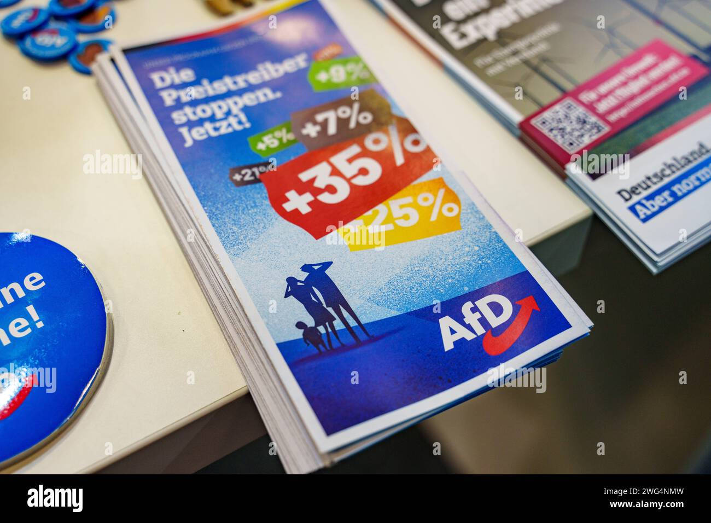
Looking through the camera, the blue button badge at pixel (x=49, y=42) is about 0.363 meters away.
The actual length of the blue button badge at pixel (x=49, y=42) is close to 0.025 meters.
